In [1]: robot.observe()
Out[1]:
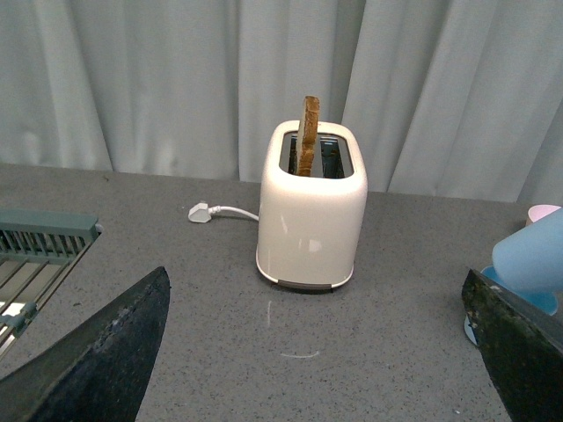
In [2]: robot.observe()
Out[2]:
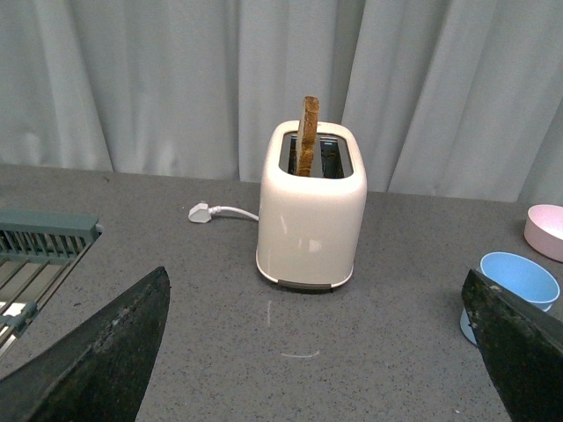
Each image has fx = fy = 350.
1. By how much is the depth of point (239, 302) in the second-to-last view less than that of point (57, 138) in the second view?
26.4 cm
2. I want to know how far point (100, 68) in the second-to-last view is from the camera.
About 63.6 cm
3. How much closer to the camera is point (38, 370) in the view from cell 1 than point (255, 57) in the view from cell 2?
53.6 cm
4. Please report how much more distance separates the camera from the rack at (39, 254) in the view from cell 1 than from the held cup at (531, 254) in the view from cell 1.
About 26.1 cm
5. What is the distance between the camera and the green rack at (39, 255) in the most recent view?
About 59.6 cm
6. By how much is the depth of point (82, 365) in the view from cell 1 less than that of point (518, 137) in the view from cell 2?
57.7 cm
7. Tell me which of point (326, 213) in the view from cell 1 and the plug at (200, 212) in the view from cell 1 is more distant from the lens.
The plug at (200, 212) in the view from cell 1
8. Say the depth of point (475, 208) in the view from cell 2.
About 69.1 cm
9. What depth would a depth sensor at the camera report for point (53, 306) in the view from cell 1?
About 43.9 cm
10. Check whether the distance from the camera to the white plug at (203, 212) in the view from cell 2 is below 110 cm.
Yep
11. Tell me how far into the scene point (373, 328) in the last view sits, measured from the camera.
About 43.7 cm
